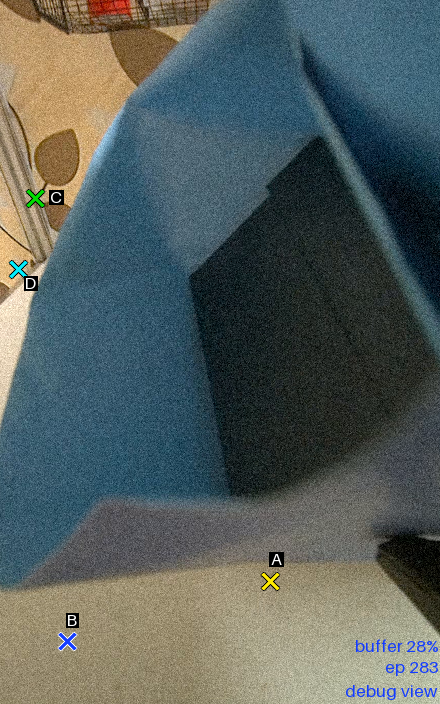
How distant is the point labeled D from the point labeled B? 23.7 inches
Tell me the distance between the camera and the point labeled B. 6.1 inches
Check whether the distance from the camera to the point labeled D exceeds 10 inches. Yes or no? yes
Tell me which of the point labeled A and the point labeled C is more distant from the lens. the point labeled C
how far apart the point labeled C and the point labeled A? 28.2 inches
